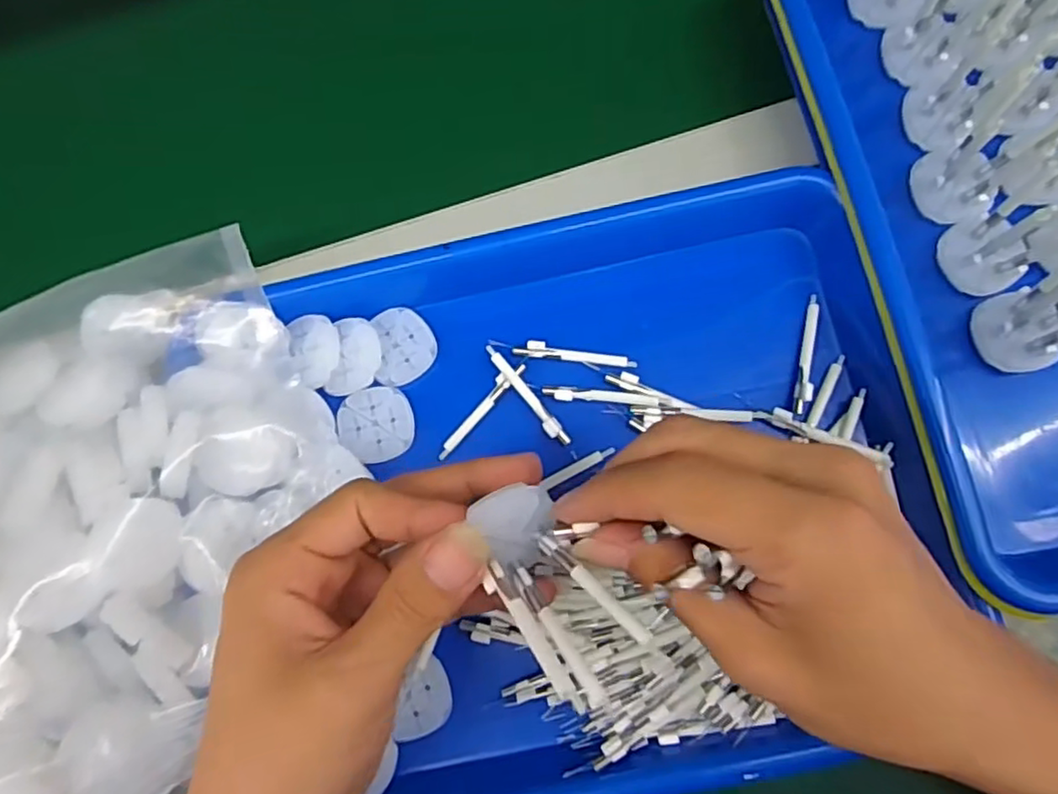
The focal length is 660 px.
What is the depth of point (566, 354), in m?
0.314
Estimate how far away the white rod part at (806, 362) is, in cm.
30.6
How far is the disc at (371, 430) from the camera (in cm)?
31.3
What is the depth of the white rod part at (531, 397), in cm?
31.1
